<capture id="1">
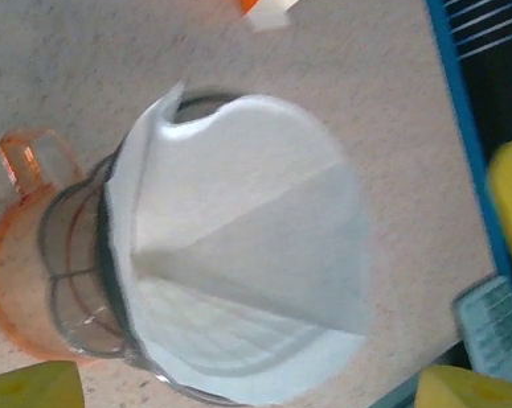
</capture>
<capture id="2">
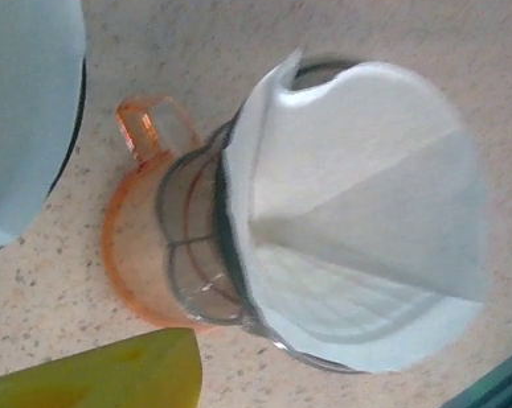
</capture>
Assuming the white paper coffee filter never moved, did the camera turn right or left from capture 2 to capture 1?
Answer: right
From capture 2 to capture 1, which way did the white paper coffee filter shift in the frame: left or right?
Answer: left
